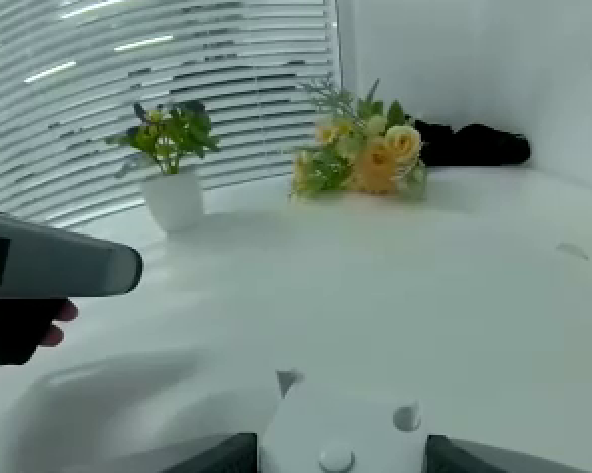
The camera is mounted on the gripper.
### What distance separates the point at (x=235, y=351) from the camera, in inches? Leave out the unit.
6.4

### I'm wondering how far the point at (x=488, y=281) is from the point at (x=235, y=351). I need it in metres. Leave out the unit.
0.175

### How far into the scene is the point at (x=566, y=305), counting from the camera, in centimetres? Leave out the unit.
14.6

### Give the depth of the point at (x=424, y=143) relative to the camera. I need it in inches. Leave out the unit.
21.7

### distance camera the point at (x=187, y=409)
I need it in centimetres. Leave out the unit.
12.9

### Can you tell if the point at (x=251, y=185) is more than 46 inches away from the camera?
no

